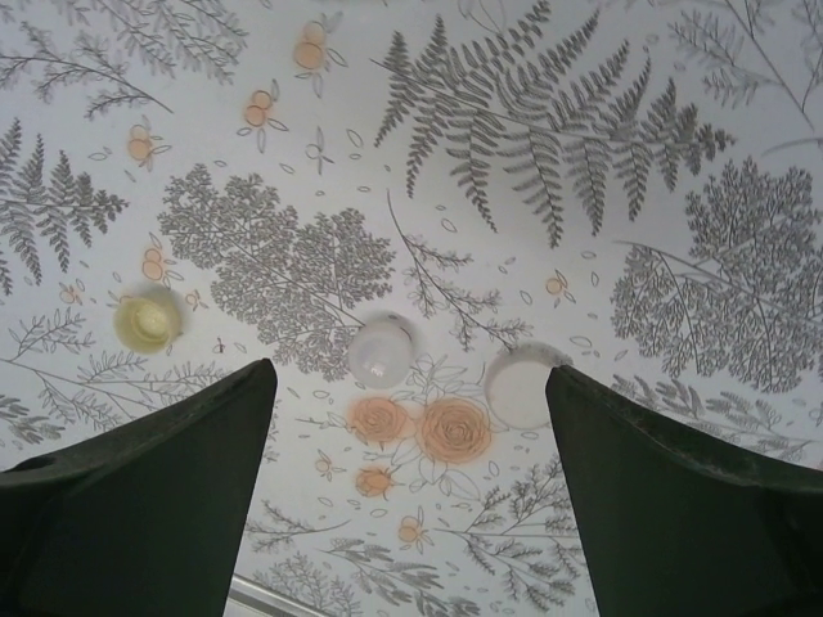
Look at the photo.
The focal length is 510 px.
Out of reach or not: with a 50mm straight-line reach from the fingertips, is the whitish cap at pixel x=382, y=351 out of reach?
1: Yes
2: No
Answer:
1
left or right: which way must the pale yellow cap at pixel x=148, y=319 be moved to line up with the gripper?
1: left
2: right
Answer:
2
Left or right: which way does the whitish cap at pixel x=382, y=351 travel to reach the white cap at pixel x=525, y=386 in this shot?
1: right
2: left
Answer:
1
